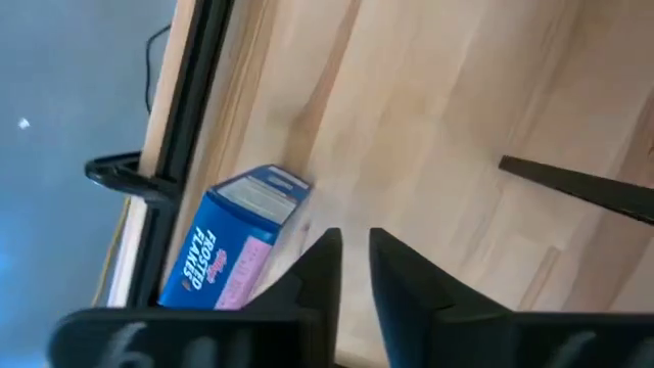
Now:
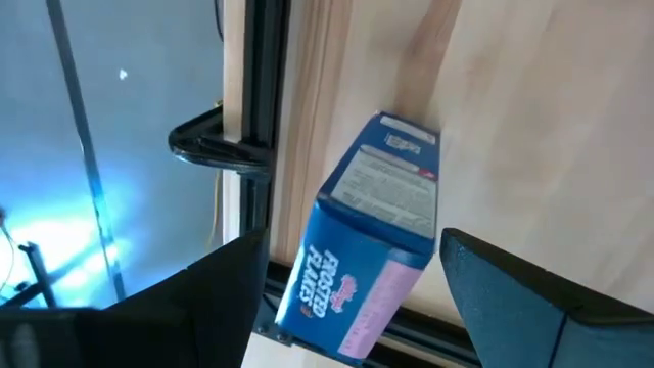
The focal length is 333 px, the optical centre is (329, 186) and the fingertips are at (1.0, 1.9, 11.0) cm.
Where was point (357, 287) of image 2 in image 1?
[227, 260]
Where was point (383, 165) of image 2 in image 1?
[260, 187]
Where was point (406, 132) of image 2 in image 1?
[285, 177]
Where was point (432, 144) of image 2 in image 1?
[304, 188]
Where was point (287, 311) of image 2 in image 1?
[171, 286]
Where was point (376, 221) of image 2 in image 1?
[245, 210]
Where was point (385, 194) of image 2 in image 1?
[256, 200]
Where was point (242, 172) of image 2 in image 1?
[150, 200]
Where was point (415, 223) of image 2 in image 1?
[272, 217]
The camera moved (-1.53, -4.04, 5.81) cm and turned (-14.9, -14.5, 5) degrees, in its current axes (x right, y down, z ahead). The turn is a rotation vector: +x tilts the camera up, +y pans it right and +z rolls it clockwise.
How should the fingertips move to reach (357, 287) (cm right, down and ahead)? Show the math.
Same point in image 1: (227, 260)
Lens distortion: small
With the camera's turn undone = (227, 260) rotated by (14.9, 14.5, -5) degrees = (319, 175)
Disparity in y = 175 − 287 = -112 px
Pixels from centre = 175 − 186 = -11 px
Depth = (focal length × move down − pixels from centre × move ahead) / disparity = (333 × (-4.04) − (-11) × 5.81) / (-112) = (-1345.32 − (-63.91)) / (-112) = -1281.41 / (-112) = 11.4 cm
Right of the camera = (x − centre x) × depth / focal length = (357 − 329) × 11.4 / 333 = 1.0 cm
Down from the camera = (y − centre y) × depth / focal length = (287 − 186) × 11.4 / 333 = 3.5 cm
From the fingertips = (right, down, depth) − fingertips = (1.0, 3.5, 11.4) − (1.0, 1.9, 11.0) = (0.0, 1.6, 0.4) cm
Between the fingers? maybe
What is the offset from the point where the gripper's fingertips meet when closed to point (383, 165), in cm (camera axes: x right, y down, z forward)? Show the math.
Same point in image 1: (260, 187)
Lens distortion: small
With the camera's turn undone = (260, 187) rotated by (14.9, 14.5, -5) degrees = (341, 101)
Disparity in y = 101 − 165 = -64 px
Pixels from centre = 101 − 186 = -85 px
Depth = (focal length × move down − pixels from centre × move ahead) / disparity = (333 × (-4.04) − (-85) × 5.81) / (-64) = (-1345.32 − (-493.85)) / (-64) = -851.47 / (-64) = 13.3 cm
Right of the camera = (x − centre x) × depth / focal length = (383 − 329) × 13.3 / 333 = 2.2 cm
Down from the camera = (y − centre y) × depth / focal length = (165 − 186) × 13.3 / 333 = -0.8 cm
From the fingertips = (right, down, depth) − fingertips = (2.2, -0.8, 13.3) − (1.0, 1.9, 11.0) = (1.2, -2.7, 2.3) cm
Between the fingers? no
